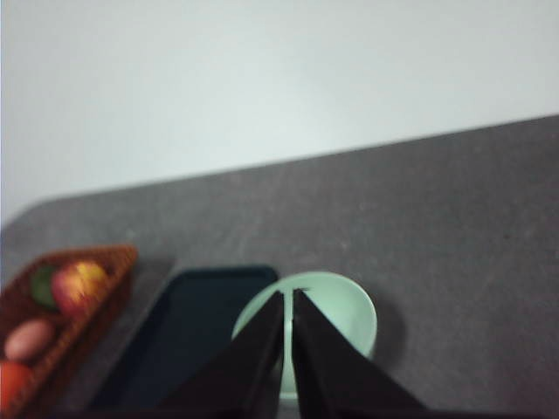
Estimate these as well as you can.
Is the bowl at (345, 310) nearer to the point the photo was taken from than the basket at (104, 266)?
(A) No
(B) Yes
(B) Yes
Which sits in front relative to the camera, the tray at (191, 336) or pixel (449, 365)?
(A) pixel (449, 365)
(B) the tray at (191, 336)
(A) pixel (449, 365)
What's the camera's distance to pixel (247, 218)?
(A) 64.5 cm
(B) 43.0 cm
(A) 64.5 cm
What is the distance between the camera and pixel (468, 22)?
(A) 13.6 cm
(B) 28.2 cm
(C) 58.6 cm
(C) 58.6 cm
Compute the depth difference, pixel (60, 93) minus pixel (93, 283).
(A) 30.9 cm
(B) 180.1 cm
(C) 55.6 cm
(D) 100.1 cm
(A) 30.9 cm
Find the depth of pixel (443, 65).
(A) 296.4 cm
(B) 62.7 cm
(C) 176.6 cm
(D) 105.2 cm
(B) 62.7 cm
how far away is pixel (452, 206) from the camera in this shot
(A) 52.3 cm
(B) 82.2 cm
(A) 52.3 cm
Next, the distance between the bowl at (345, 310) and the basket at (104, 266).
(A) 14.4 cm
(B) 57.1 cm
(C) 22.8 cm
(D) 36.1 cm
(D) 36.1 cm
